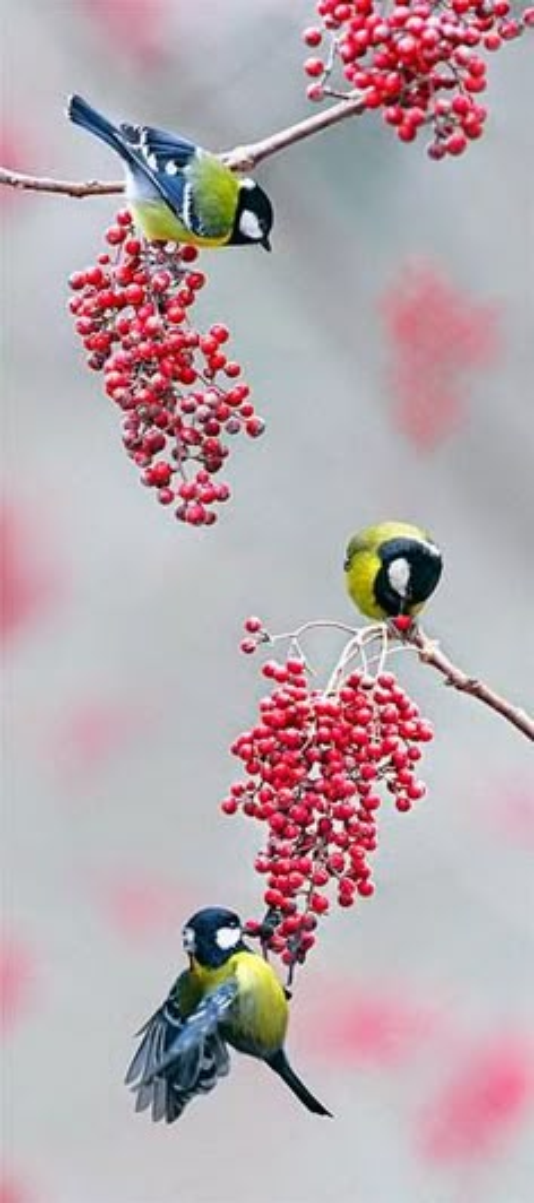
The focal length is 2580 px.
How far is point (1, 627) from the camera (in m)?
1.807
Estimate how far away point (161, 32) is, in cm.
174.6
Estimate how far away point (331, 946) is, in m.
1.791
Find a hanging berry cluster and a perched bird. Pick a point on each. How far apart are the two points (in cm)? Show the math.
Hanging berry cluster: at (322, 788), depth ≈ 127.1 cm
Perched bird: at (213, 1020), depth ≈ 130.5 cm
Offset in the image plane ≈ 13.2 cm
Depth offset = 130.5 − 127.1 = 3.4 cm
Total distance = √(offset in the image plane² + depth offset²) = √(13.2² + 3.4²) = 13.6 cm
